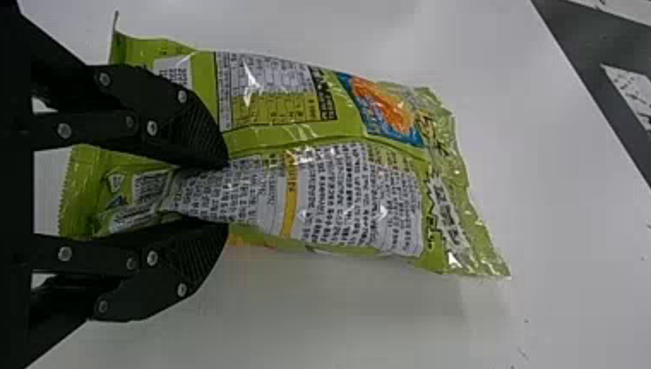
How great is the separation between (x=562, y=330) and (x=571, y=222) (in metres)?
0.10

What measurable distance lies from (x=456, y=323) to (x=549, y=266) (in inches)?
3.87

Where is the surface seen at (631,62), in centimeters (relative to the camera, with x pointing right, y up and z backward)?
(211.8, 84.5, -245.8)

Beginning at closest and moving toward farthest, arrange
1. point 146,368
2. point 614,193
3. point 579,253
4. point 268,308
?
1. point 146,368
2. point 268,308
3. point 579,253
4. point 614,193

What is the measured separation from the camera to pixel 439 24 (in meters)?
0.43

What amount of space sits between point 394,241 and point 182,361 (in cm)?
11.9

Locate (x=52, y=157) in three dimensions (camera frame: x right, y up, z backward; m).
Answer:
(-0.157, 0.016, -0.222)

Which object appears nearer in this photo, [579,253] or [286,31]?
[579,253]

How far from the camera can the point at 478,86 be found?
0.38m

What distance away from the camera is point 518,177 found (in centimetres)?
31.1

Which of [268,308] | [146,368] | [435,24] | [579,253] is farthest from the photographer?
[435,24]

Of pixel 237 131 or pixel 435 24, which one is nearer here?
pixel 237 131

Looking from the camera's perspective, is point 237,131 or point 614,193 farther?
point 614,193

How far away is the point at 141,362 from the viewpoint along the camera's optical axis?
0.17 m

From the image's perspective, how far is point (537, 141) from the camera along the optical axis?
348 mm

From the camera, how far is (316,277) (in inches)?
8.56

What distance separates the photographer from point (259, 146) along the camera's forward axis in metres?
0.19

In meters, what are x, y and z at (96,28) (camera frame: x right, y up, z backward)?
(-0.173, 0.119, -0.292)

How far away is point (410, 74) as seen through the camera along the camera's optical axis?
0.36 metres

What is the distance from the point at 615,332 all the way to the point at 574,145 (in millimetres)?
190

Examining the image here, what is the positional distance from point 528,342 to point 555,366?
0.02 meters

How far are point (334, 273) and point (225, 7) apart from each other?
0.27 m

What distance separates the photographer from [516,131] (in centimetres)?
34.9
